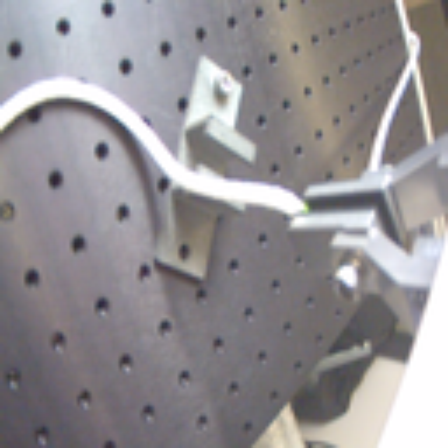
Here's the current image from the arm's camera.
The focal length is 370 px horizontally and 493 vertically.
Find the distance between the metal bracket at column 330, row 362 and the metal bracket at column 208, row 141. 118.2 centimetres.
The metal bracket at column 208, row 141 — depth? 17.6 centimetres.
